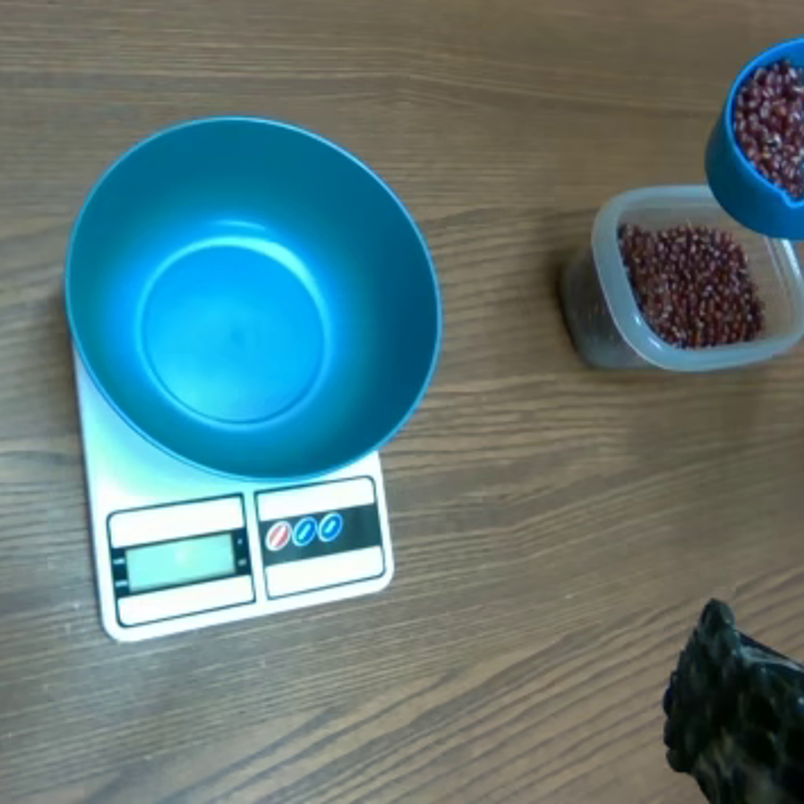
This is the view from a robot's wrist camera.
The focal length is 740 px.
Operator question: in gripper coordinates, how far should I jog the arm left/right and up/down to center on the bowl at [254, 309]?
left by 0.044 metres; down by 0.055 metres
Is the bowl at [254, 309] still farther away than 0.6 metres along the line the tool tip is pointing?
no
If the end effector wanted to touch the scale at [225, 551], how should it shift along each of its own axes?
left by 0.057 metres; down by 0.158 metres; forward by 0.225 metres
